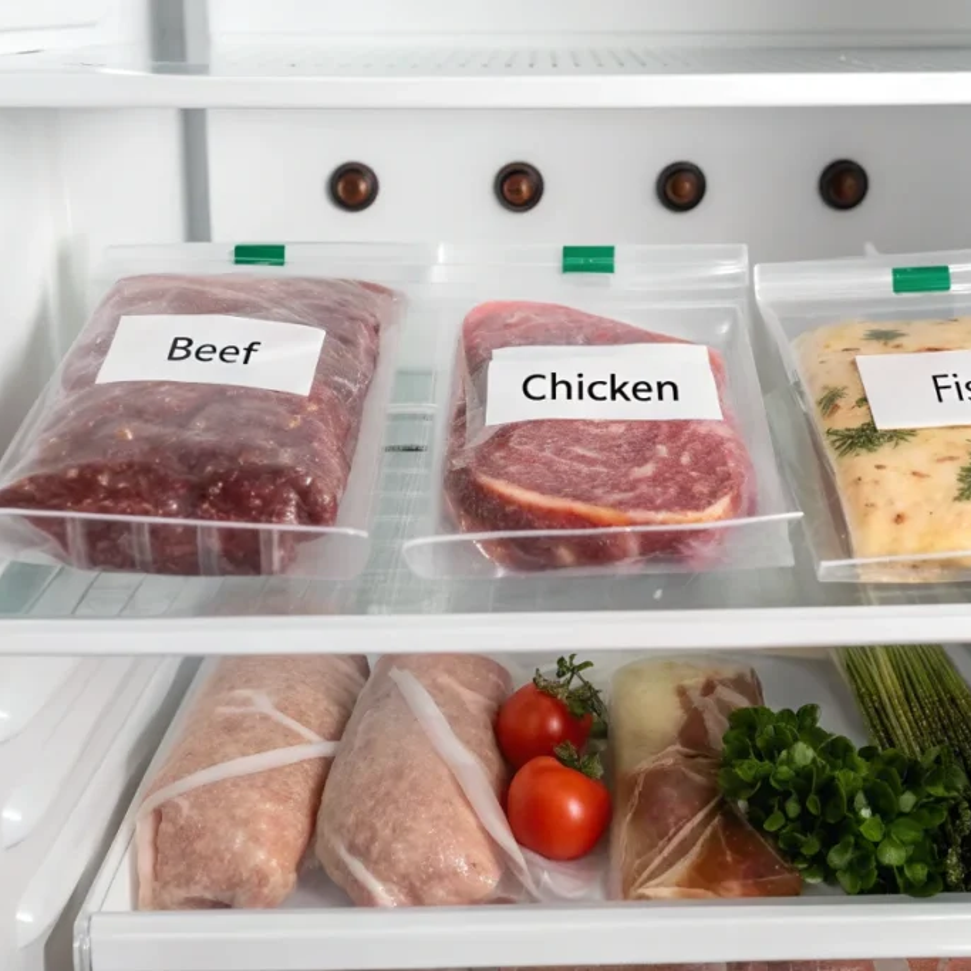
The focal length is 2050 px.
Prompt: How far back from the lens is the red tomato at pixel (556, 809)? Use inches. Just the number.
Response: 39.8

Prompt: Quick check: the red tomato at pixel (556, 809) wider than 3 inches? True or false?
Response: false

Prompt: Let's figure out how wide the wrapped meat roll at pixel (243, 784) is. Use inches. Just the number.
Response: 3.0

